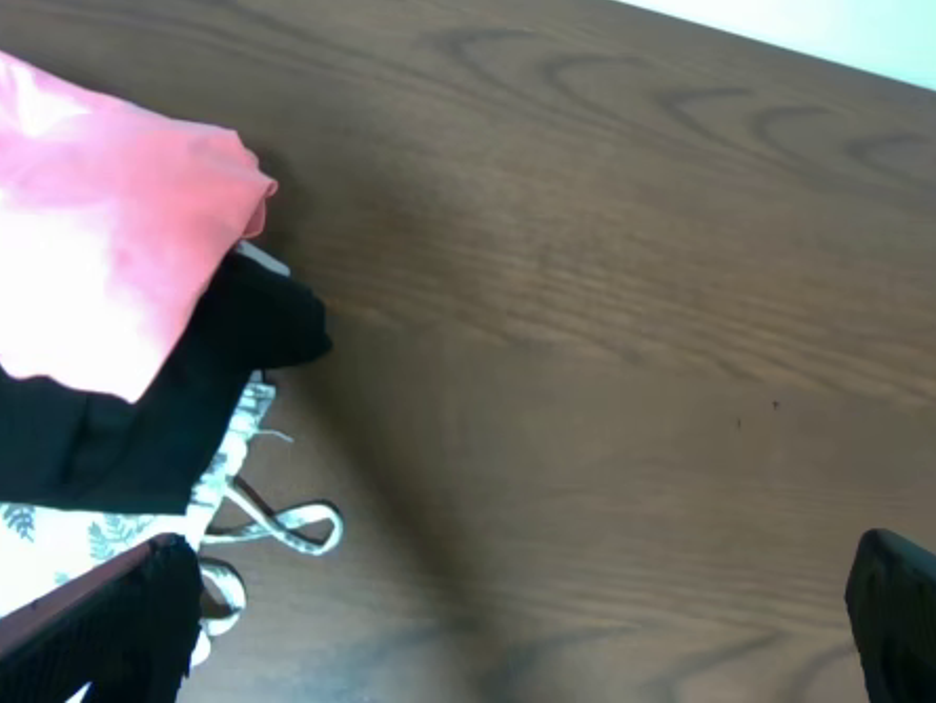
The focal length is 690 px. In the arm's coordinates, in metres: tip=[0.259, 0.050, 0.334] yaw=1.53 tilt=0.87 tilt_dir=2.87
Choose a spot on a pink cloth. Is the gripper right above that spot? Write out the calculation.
Pink cloth: pixel (47, 209)
Going straight down, the gripper lands at: (348, 589)
Error right in the picture: about -0.142 m
Error up in the picture: about 0.136 m
Picture right, in the arm's axes = (cos(yaw), sin(yaw)) = (cos(1.53), sin(1.53)) = (0.041, 0.999)
Picture up, in the arm's axes = (-sin(yaw), cos(yaw)) = (-0.999, 0.041)
Move = error right * picture right + error up * picture up = -0.142 * (0.041, 0.999) + 0.136 * (-0.999, 0.041) = (-0.142, -0.136) m
Target = tip + move = (0.259, 0.050) + (-0.142, -0.136) = (0.117, -0.086) m
Distance to move = sqrt((-0.142)^2 + (-0.136)^2) = 0.197 m
Lined up (within 0.02 m)? 0.197 >= 0.02, so no
